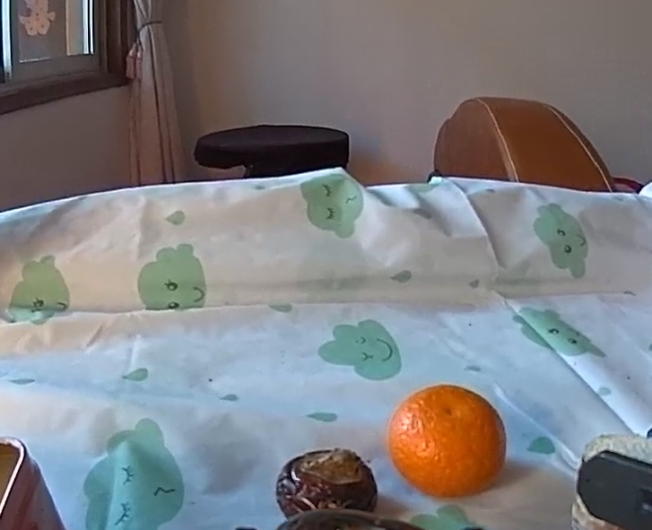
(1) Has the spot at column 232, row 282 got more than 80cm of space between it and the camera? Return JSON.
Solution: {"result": false}
